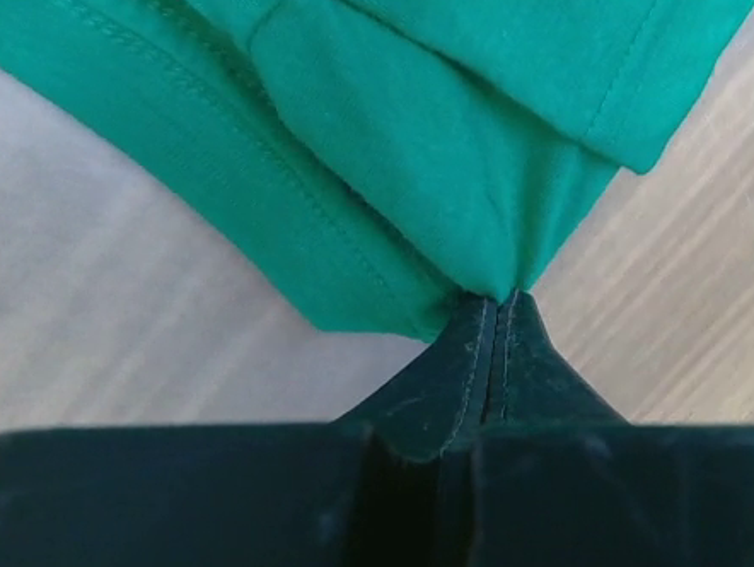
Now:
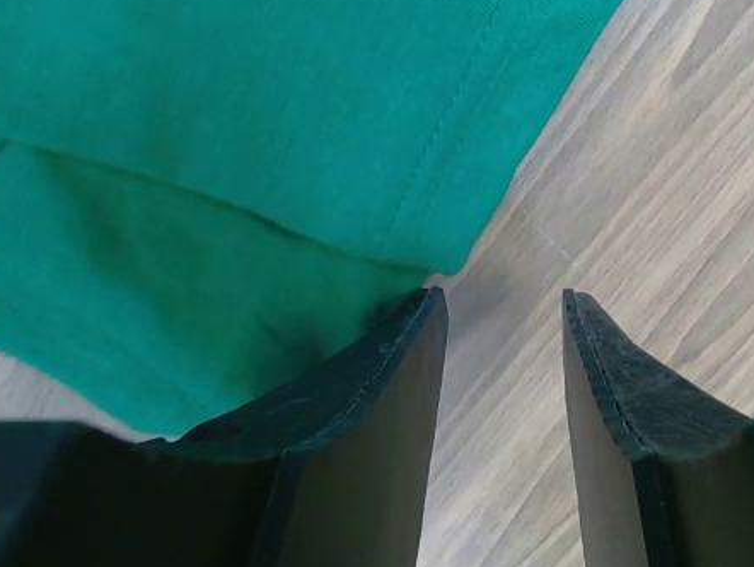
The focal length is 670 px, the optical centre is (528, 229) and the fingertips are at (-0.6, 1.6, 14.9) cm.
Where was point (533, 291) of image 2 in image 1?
[740, 279]
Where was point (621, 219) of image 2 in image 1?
out of view
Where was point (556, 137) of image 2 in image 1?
out of view
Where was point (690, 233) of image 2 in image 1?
out of view
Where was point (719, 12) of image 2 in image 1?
out of view
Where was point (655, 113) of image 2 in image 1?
out of view
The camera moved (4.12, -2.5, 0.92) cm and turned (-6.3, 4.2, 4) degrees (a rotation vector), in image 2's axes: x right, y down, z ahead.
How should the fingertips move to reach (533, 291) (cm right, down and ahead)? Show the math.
Same point in image 1: (740, 279)
Lens distortion: small
Corrected for the turn = (740, 279) rotated by (6.3, -4.2, -4) degrees = (687, 192)
Parallax in x = 687 - 533 = 154 px
Pixels from centre = 687 - 528 = 159 px
Depth = (focal length * move right - pixels from centre * move ahead) / parallax = (670 * 4.12 - 159 * 0.92) / 154 = (2760.4 - 146.28) / 154 = 2614.12 / 154 = 17.0 cm
Right of the camera = (x - centre x) * depth / focal length = (533 - 528) * 17.0 / 670 = 0.1 cm
Down from the camera = (y - centre y) * depth / focal length = (291 - 229) * 17.0 / 670 = 1.6 cm
From the fingertips = (right, down, depth) - fingertips = (0.1, 1.6, 17.0) - (-0.6, 1.6, 14.9) = (0.7, 0.0, 2.1) cm
Between the fingers? maybe
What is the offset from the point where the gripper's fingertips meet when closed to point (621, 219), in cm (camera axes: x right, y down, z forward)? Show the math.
Same point in image 1: out of view, so can't triangulate
Estimated depth ~ 16.8 cm
Right of the camera = (x - centre x) * depth / focal length = (621 - 528) * 16.8 / 670 = 2.3 cm
Down from the camera = (y - centre y) * depth / focal length = (219 - 229) * 16.8 / 670 = -0.3 cm
From the fingertips = (right, down, depth) - fingertips = (2.3, -0.3, 16.8) - (-0.6, 1.6, 14.9) = (2.9, -1.9, 1.9) cm
Between the fingers? no
